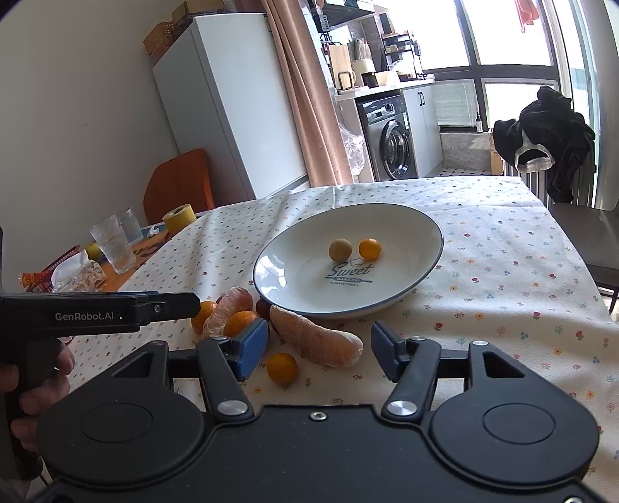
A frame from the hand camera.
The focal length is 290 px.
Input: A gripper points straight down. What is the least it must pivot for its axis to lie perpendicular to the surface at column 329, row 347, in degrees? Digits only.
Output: 73
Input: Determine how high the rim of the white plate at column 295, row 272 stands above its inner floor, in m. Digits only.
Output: 0.033
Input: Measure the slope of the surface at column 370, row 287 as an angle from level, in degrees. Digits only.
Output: 2
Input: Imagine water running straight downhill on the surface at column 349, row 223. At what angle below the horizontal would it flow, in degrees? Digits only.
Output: 38
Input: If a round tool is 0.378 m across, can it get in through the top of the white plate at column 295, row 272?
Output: no
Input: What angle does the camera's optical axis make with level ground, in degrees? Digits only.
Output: 29
